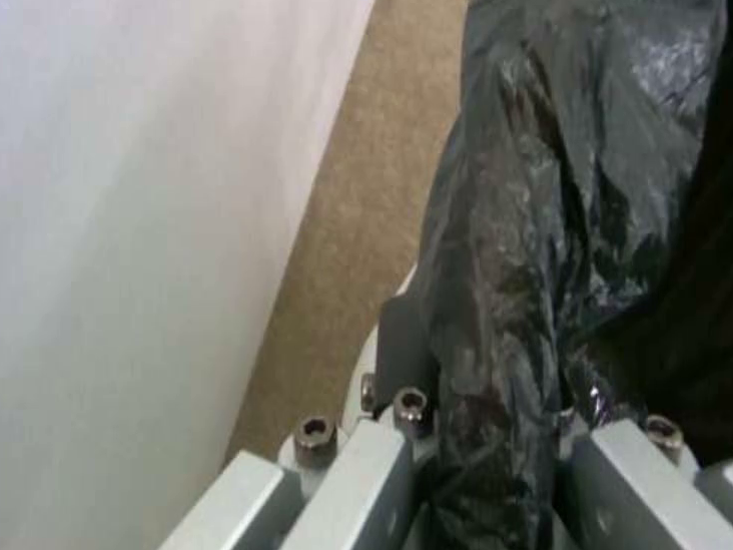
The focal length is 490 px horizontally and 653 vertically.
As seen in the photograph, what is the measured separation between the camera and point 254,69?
28.5 cm

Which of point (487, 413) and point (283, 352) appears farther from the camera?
point (283, 352)

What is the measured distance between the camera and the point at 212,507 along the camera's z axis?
0.081 metres

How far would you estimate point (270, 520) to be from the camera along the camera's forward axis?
84mm

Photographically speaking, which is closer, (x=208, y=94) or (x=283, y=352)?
(x=208, y=94)

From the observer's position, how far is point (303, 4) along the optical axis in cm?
33.9

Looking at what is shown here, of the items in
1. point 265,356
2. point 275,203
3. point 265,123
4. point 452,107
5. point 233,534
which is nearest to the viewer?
point 233,534

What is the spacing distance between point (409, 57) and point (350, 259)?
230mm

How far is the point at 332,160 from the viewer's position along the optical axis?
1.786ft

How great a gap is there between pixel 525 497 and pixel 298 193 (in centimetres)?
38.5

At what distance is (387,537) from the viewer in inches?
3.33

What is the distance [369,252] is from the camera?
0.510 m

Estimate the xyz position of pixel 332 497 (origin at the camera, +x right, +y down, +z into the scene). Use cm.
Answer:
(-0.5, 2.7, 8.0)

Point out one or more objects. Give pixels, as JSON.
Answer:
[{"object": "crinkled black bag", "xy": [538, 230]}]

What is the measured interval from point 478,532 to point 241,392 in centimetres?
36.7

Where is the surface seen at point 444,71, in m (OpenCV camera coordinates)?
(0.098, -0.190, 0.609)

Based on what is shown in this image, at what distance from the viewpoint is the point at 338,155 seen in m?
0.547
